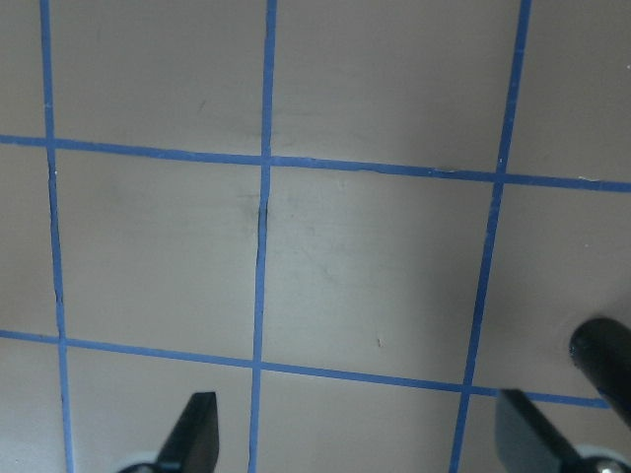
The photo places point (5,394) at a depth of 57.6 cm.
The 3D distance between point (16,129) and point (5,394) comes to 33.5 cm.
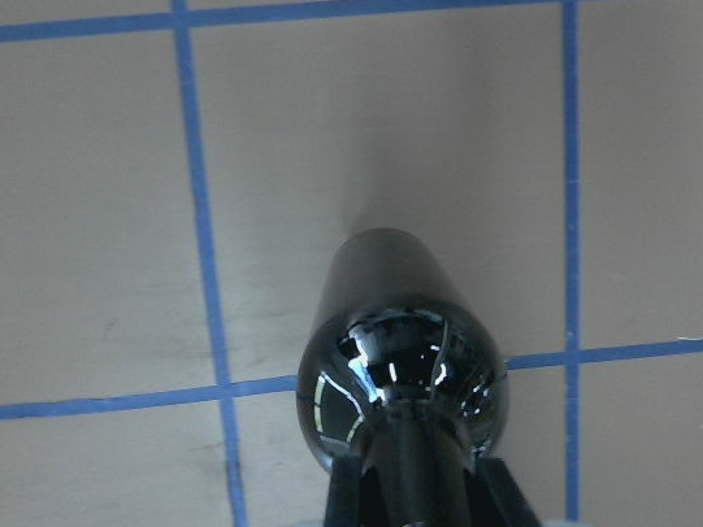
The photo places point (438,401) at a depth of 18.4 cm.
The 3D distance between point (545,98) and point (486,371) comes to 24.1 cm.
